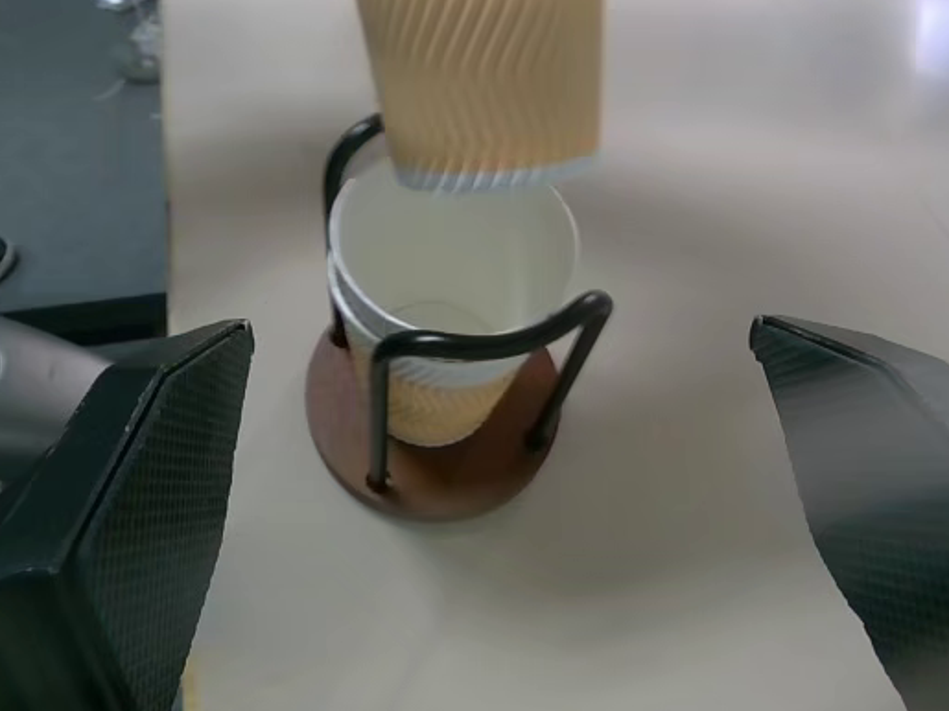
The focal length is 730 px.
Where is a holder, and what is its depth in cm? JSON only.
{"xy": [467, 477], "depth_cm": 26.9}
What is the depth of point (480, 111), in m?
0.160
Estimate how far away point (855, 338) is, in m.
0.085
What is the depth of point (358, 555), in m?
0.259
